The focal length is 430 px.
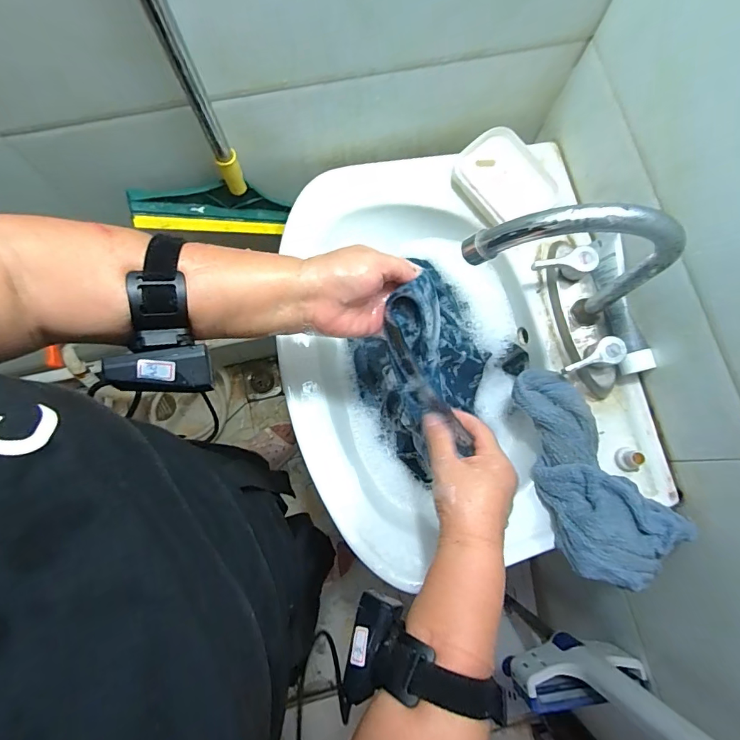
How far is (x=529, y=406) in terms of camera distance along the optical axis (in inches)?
17.92

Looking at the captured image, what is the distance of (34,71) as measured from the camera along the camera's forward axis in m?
0.362

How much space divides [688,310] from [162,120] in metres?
0.531

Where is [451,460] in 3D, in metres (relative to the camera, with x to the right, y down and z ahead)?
(0.066, 0.074, 0.351)

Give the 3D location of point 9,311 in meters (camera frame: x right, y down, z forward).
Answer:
(-0.210, -0.034, 0.252)

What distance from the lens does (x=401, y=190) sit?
0.532 metres

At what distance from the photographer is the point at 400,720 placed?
0.260 m

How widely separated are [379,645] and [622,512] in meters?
0.259

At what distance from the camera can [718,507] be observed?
1.364ft

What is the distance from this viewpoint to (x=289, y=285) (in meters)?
0.322

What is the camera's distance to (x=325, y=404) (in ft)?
1.668

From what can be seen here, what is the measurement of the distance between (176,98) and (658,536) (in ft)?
2.004

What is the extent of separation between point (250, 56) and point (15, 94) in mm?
201

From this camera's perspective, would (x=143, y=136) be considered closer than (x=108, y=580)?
No

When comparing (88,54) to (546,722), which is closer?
(88,54)

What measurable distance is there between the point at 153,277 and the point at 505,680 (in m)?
0.987

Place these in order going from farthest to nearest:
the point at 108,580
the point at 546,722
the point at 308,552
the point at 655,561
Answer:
the point at 546,722 → the point at 308,552 → the point at 655,561 → the point at 108,580

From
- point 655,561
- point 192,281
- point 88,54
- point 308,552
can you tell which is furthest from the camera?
point 308,552

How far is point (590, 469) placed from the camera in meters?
0.424

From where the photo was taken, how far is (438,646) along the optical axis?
281mm

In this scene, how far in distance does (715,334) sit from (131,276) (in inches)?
18.39

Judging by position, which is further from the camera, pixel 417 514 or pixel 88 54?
pixel 417 514

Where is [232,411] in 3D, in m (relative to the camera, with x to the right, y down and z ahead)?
(-0.395, 0.120, 1.243)
